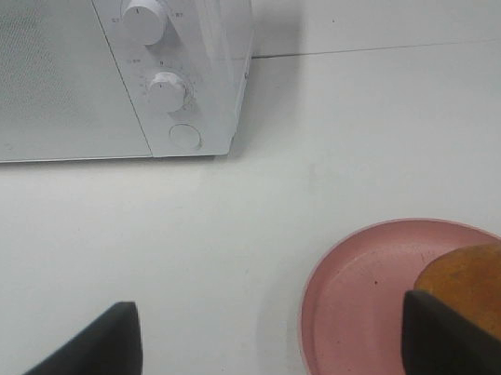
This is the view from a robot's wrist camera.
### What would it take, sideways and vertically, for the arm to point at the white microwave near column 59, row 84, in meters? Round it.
left: 0.20 m, up: 0.02 m

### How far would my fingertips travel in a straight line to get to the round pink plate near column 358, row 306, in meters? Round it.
0.29 m

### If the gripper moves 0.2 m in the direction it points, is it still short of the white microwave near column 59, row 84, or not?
yes

